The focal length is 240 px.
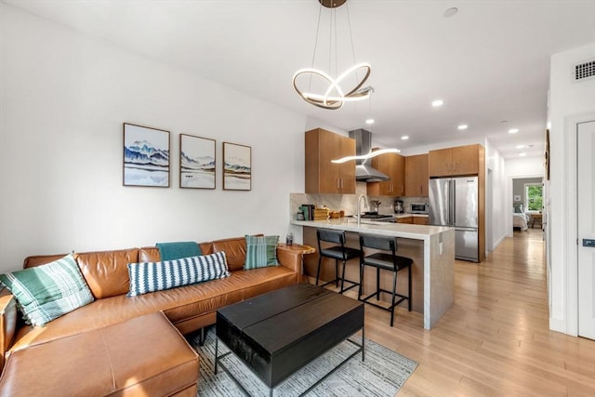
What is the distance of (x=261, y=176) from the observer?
3701 mm

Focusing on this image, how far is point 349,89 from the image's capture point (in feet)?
10.7

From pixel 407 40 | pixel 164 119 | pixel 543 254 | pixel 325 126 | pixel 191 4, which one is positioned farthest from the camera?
pixel 543 254

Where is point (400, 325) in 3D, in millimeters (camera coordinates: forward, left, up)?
(2568, -1097, -1360)

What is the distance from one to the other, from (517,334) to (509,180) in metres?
8.91

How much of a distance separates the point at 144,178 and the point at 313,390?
8.26 ft

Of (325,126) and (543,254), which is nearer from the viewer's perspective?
(325,126)

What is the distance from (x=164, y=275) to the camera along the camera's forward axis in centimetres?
227

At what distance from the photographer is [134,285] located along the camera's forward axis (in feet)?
7.06

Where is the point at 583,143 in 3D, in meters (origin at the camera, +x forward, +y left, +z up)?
(2.37, -2.82, 0.54)

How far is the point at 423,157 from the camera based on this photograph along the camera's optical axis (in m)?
6.36

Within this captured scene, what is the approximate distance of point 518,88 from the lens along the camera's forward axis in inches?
128

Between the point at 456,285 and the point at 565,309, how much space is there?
4.53 ft

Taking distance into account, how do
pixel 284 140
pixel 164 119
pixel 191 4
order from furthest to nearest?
pixel 284 140 > pixel 164 119 > pixel 191 4

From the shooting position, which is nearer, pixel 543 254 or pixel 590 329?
pixel 590 329

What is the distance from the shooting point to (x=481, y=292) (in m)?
3.49

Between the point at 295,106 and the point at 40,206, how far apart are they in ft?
10.8

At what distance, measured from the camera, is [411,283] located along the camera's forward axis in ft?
9.45

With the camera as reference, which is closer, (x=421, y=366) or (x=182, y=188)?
(x=421, y=366)

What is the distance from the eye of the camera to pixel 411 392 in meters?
1.67

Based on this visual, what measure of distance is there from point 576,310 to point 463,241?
3055 millimetres

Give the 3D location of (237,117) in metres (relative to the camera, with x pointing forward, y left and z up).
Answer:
(3.42, 0.85, 1.15)

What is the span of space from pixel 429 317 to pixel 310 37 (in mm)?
3030
